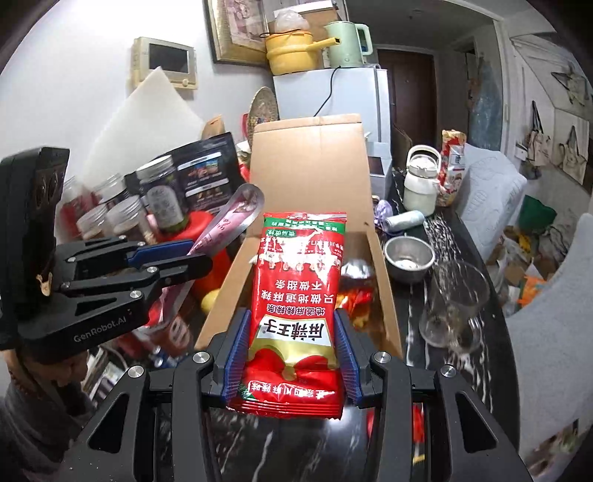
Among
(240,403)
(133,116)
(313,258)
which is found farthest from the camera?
(133,116)

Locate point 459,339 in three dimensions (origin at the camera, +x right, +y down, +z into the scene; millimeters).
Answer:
(235, 123, 241)

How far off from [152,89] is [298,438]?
721mm

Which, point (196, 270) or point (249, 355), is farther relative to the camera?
point (196, 270)

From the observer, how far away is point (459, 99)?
1.877 m

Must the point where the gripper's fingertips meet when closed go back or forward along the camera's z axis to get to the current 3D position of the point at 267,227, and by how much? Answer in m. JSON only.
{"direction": "forward", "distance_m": 0.021}

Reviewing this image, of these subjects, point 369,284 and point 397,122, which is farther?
point 397,122

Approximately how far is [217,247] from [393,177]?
84.0 cm

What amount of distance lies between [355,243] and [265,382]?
1.068 ft

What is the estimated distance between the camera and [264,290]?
12.6 cm

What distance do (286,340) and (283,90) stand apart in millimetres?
1083

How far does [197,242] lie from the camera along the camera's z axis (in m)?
0.168

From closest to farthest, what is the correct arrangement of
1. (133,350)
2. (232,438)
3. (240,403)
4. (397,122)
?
(240,403), (232,438), (133,350), (397,122)

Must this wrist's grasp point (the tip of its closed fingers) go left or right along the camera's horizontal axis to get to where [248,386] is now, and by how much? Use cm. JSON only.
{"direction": "left", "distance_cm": 2.2}

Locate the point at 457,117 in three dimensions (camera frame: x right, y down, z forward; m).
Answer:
(2.223, -1.816, 2.057)

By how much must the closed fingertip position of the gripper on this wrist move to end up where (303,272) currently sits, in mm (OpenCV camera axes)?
(5, -25, 1)

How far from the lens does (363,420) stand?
21.8 centimetres

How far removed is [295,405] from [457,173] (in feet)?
2.351

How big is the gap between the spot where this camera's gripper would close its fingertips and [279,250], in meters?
0.041

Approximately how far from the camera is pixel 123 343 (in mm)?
284

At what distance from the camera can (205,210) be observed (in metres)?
0.421

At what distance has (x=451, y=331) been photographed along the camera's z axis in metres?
0.240

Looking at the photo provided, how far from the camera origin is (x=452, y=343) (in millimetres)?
252

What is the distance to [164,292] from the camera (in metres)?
0.150

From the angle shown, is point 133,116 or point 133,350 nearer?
point 133,350

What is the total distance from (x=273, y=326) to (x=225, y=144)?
15.14 inches

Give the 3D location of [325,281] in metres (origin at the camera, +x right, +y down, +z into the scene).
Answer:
(0.018, 0.016, 0.126)
